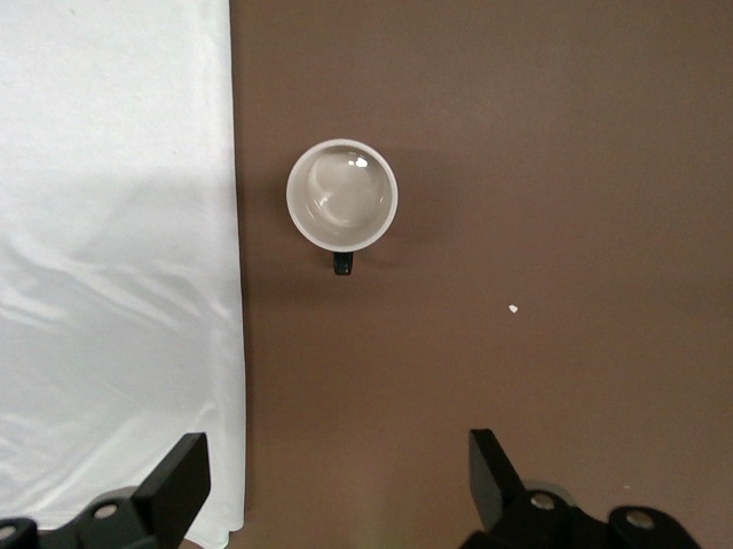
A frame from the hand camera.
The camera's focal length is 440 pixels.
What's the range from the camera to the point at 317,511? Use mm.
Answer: 580 millimetres
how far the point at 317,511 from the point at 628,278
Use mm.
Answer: 477 millimetres
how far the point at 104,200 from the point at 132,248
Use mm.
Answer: 57 millimetres
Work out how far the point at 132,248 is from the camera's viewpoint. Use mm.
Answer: 481 millimetres
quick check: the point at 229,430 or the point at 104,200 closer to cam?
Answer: the point at 104,200
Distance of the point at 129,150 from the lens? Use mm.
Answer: 452 millimetres
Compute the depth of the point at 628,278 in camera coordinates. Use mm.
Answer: 478 millimetres
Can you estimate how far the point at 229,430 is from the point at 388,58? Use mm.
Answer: 459 millimetres
